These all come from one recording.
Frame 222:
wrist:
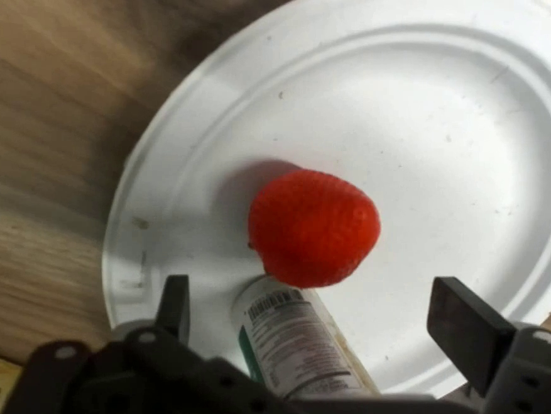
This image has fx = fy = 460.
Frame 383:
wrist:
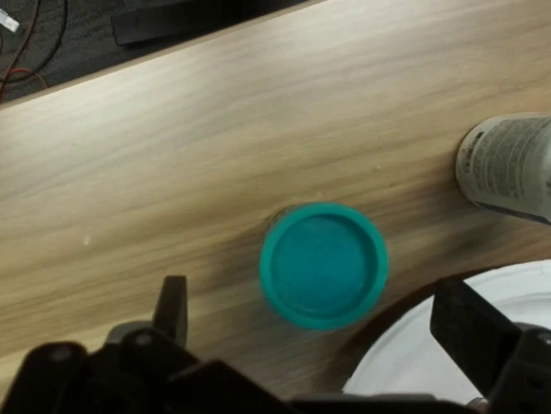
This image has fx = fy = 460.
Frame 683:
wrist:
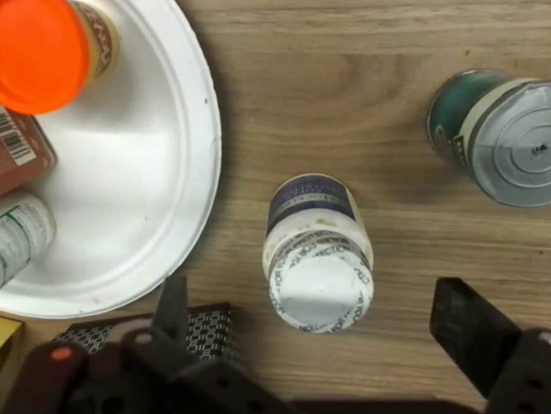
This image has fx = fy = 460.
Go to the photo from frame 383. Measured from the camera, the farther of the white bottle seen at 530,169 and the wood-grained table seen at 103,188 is the wood-grained table.
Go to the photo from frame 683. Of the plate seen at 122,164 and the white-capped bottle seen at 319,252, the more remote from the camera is the plate.
